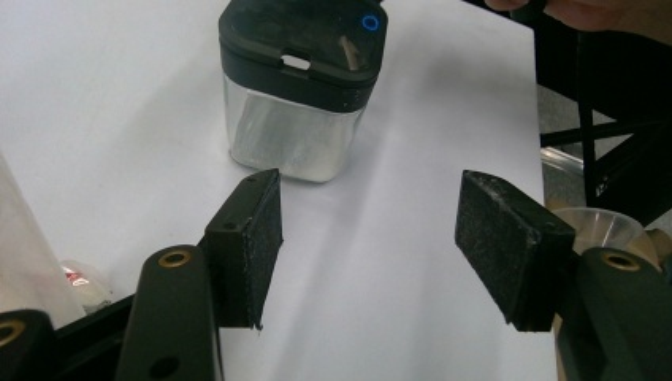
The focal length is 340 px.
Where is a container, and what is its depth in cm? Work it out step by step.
Position in the image: (301, 46)
Endpoints: (225, 91), (371, 91)
Size in pixels = 371 - 225 = 146 px
True size ≈ 6.8 cm
Distance from the camera = focal length * true size / size in pixels = 340 * 6.8 / 146 = 15.8 cm
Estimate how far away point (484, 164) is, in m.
0.257
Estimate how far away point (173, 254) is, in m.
0.071
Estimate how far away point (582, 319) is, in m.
0.066
